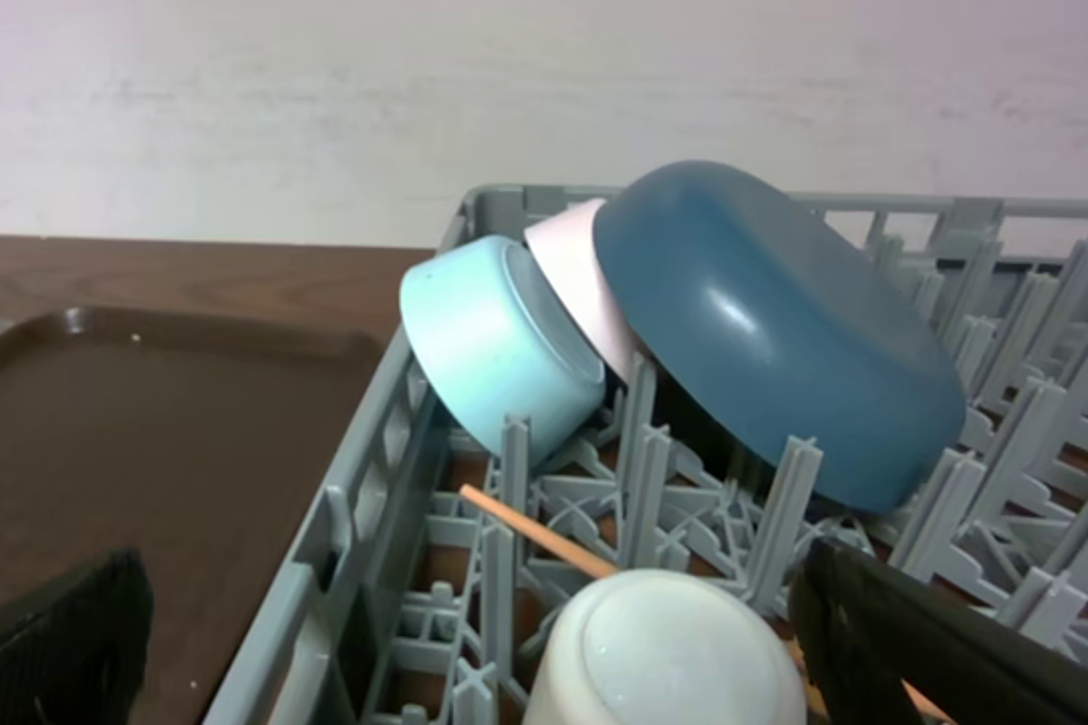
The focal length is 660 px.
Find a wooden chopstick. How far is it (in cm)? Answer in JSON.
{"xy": [522, 524], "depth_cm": 20.8}
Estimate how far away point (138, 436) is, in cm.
39.8
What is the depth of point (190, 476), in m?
0.364
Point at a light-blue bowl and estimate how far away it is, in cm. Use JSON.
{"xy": [510, 361], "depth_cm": 28.5}
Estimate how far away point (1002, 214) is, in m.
0.426
